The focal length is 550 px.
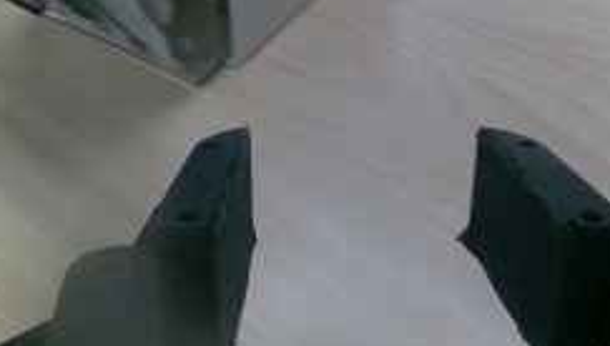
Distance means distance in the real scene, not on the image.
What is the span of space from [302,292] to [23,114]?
0.496 ft

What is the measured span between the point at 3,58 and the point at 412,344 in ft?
0.748

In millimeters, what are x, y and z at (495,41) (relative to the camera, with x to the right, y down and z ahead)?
(81, -56, 227)

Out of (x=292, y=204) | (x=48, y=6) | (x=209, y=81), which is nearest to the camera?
(x=48, y=6)

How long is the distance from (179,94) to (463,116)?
0.118 m

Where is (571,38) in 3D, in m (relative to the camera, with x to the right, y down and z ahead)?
(0.111, -0.056, 0.222)

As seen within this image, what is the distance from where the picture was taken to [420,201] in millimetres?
192

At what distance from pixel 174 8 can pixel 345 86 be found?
0.244 ft

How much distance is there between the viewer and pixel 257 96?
0.228 metres

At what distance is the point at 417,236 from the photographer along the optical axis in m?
0.185

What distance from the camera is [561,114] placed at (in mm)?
203

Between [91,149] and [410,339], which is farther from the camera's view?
[91,149]

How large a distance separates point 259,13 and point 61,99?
9.6cm

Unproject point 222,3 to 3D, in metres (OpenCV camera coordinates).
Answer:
(-0.034, -0.070, 0.222)

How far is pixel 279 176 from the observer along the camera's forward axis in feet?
0.672

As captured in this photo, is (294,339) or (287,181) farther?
(287,181)

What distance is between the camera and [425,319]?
17.1 centimetres

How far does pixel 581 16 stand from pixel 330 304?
0.540ft

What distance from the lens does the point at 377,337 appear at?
0.170 m

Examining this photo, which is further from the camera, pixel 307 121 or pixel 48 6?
pixel 307 121

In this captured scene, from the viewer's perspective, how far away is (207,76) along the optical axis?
23.8 cm

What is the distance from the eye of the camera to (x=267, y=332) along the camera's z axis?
0.572ft

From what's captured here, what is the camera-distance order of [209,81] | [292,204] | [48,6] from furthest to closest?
[209,81] > [292,204] > [48,6]
